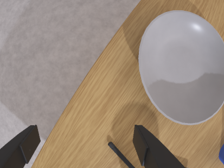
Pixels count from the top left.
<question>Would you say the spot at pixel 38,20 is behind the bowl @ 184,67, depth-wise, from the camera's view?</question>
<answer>Yes</answer>
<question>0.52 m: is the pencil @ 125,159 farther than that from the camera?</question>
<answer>No</answer>
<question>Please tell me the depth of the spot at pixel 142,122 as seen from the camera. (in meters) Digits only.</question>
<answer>0.220</answer>
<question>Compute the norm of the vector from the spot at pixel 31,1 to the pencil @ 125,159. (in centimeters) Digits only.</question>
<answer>151.4</answer>
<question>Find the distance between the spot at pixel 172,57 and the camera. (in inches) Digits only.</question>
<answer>8.5</answer>
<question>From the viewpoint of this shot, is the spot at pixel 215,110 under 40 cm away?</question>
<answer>Yes</answer>
